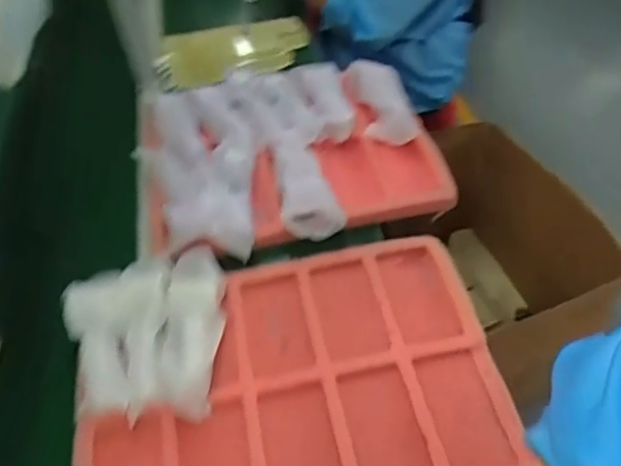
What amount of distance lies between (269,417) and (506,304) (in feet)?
3.260

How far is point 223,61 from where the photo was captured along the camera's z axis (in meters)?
1.002

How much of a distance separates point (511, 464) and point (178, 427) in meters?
0.345

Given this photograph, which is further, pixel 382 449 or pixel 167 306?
pixel 167 306

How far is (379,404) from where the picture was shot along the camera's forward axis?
0.604 meters

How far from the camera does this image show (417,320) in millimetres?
671

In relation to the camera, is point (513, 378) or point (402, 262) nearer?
point (402, 262)

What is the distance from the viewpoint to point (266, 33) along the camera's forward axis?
1046 mm

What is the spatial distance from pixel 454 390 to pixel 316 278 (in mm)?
212

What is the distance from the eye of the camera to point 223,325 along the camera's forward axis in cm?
67.1

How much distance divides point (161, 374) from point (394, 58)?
2.725ft

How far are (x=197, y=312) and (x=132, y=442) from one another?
160 millimetres

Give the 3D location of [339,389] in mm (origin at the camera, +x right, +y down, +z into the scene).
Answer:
(32, 173, 613)

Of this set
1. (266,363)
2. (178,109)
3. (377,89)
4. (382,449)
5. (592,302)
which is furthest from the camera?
(592,302)

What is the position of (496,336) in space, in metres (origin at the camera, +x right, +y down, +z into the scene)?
(0.394, 0.219, 1.175)

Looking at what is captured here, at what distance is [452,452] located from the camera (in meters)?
0.574

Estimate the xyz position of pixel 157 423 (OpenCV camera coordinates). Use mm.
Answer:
(-160, 200, 583)

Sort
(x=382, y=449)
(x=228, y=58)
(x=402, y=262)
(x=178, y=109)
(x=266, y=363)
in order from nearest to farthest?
1. (x=382, y=449)
2. (x=266, y=363)
3. (x=402, y=262)
4. (x=178, y=109)
5. (x=228, y=58)

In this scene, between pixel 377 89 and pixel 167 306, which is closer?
pixel 167 306

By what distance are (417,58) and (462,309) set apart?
2.291ft

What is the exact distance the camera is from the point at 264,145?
2.682 ft

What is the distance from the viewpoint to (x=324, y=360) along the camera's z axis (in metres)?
0.639

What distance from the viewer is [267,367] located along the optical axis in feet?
2.086
